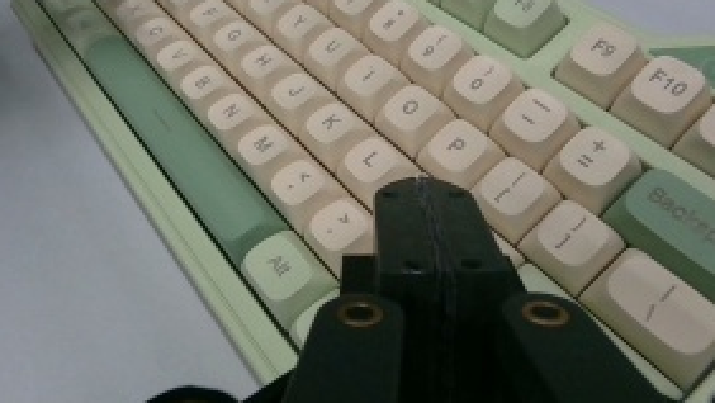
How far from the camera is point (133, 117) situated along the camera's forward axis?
184mm

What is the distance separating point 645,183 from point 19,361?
0.619 feet

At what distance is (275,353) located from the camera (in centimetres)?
13.6

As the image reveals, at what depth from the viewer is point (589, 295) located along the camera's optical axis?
4.85 inches

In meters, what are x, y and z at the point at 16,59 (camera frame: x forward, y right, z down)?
(0.262, -0.162, -0.068)

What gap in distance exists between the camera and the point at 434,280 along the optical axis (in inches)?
2.90

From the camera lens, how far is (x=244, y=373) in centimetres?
15.9

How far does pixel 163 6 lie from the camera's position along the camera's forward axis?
0.708 ft

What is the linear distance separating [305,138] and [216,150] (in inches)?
1.14

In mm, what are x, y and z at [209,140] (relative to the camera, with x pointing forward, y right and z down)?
(175, -47, -19)

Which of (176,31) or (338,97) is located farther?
(176,31)

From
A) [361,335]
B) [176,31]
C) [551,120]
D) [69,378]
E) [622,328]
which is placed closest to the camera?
[361,335]

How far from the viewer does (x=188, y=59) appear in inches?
7.49

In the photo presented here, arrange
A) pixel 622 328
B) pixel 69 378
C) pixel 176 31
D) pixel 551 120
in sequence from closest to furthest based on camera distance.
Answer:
pixel 622 328 → pixel 551 120 → pixel 69 378 → pixel 176 31

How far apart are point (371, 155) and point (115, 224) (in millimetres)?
102

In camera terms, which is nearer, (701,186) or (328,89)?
(701,186)

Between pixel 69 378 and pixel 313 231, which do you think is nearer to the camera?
pixel 313 231

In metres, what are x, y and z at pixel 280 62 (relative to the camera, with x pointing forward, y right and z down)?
(0.179, -0.025, -0.046)

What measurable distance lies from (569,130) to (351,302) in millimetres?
94

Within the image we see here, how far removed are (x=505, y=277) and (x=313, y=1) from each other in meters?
0.150

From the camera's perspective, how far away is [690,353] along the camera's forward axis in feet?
0.359

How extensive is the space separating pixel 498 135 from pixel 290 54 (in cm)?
7.9

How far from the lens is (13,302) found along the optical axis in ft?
0.620
